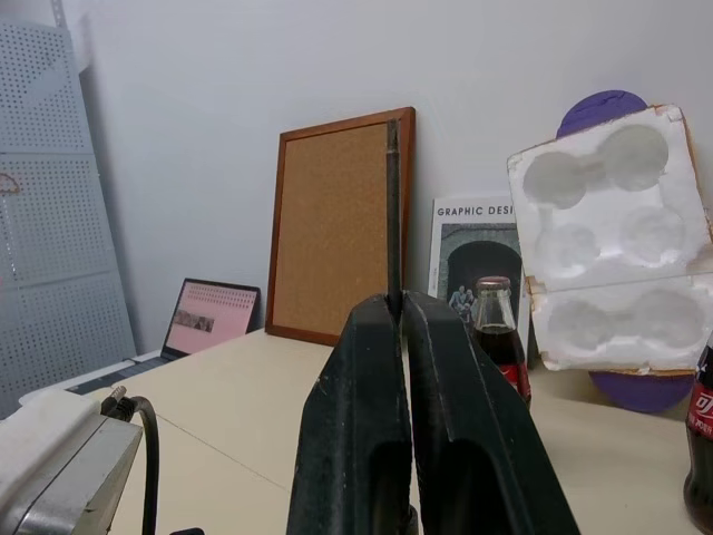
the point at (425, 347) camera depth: 7.4 cm.
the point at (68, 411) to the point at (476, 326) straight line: 33.1 cm.
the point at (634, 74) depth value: 51.9 cm.
